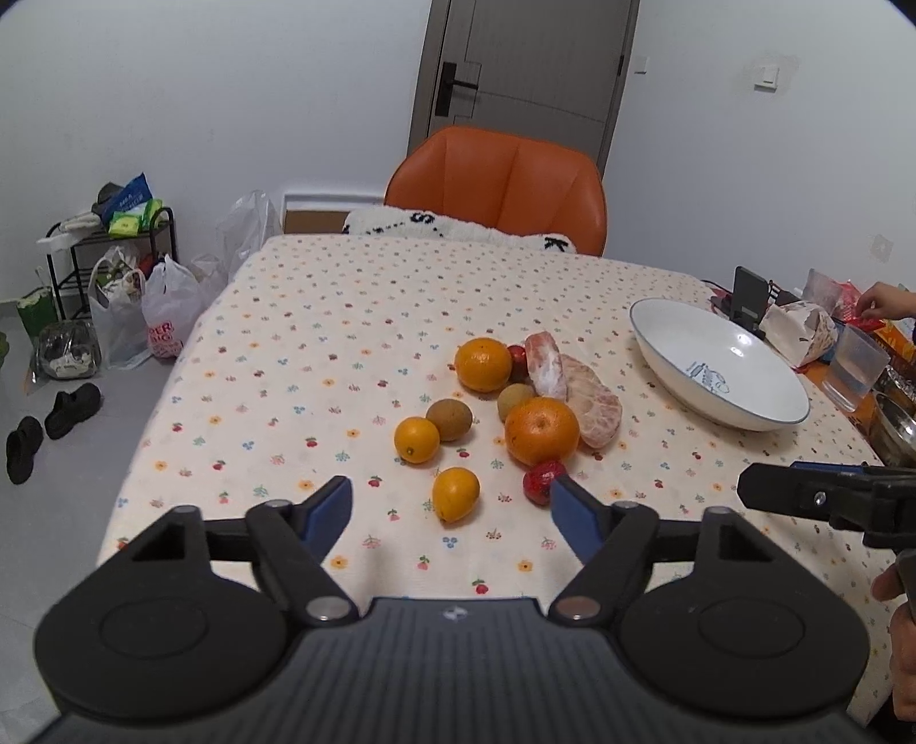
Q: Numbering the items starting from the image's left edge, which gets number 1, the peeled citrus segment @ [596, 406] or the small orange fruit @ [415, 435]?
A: The small orange fruit
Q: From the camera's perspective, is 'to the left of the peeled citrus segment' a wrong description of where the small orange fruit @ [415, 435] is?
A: No
